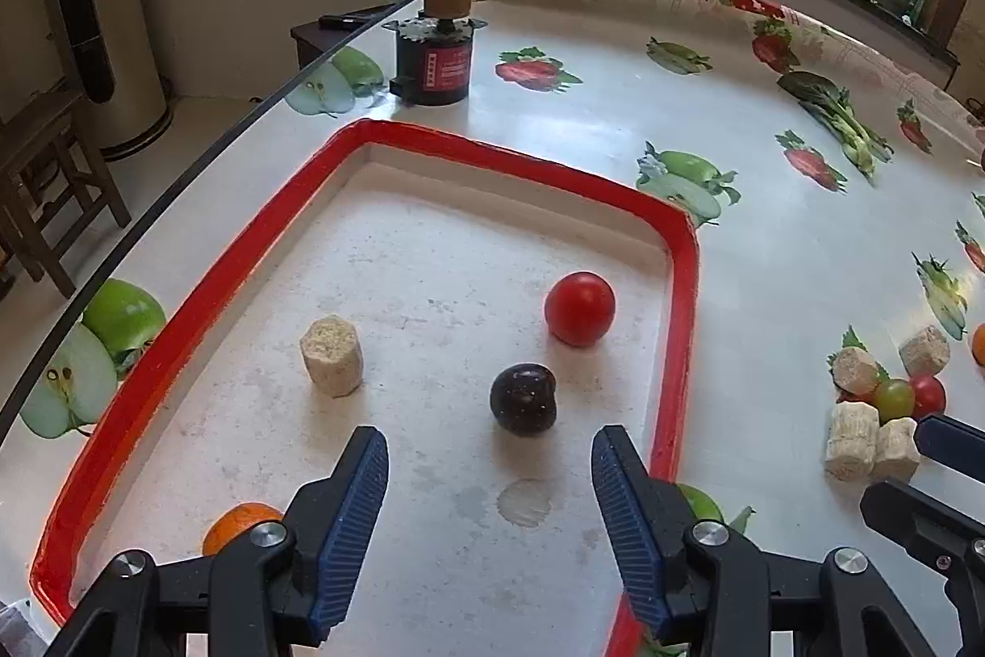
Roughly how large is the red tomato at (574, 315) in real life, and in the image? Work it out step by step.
Real size ~ 3.2 cm
Edge pixels: (559, 339), (600, 277)
Apparent size = sqrt((600 - 559)**2 + (339 - 277)**2) = 74 px
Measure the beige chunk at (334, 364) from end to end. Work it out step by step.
Real size ~ 3.2 cm
Edge pixels: (321, 318), (344, 395)
Apparent size = sqrt((344 - 321)**2 + (395 - 318)**2) = 80 px
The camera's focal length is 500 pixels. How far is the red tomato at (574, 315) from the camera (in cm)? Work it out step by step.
Depth = focal length * real size / apparent size = 500 * 3.2 / 74 = 21.6 cm
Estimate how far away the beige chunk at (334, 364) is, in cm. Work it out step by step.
Depth = focal length * real size / apparent size = 500 * 3.2 / 80 = 20.0 cm
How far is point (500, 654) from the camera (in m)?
0.144
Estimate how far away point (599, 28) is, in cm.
49.1
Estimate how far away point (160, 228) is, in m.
0.221
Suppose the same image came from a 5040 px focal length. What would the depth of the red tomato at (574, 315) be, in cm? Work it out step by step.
Depth = focal length * real size / apparent size = 5040 * 3.2 / 74 = 217.9 cm
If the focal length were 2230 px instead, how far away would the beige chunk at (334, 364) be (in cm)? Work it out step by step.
Depth = focal length * real size / apparent size = 2230 * 3.2 / 80 = 89.2 cm
